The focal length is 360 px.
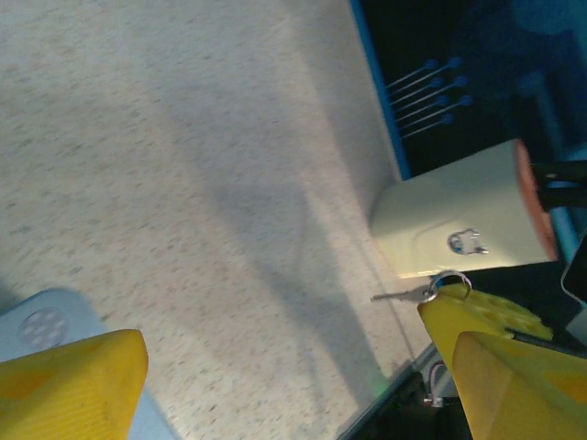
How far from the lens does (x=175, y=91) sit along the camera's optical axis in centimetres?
32.9

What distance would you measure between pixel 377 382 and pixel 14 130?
1.456ft

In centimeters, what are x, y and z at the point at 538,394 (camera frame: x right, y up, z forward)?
(4.3, -3.1, 6.2)

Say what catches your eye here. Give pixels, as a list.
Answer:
- slim key (399, 295)

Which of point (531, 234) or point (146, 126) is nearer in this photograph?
point (146, 126)

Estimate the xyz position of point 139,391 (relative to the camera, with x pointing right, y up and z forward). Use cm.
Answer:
(-4.0, -4.5, 9.2)

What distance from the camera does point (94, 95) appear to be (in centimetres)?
27.1

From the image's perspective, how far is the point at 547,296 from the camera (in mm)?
585

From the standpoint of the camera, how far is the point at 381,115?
2.170 ft

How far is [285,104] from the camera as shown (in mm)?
451

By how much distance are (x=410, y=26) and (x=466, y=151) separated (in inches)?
10.71

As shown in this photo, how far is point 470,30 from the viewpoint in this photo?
0.624 meters

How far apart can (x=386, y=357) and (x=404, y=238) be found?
0.534 ft

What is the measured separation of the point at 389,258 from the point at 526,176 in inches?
8.11

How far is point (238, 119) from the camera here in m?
0.381

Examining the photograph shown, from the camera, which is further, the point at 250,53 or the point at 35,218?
the point at 250,53

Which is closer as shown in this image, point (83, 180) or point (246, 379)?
point (83, 180)

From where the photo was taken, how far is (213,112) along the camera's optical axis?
14.08 inches
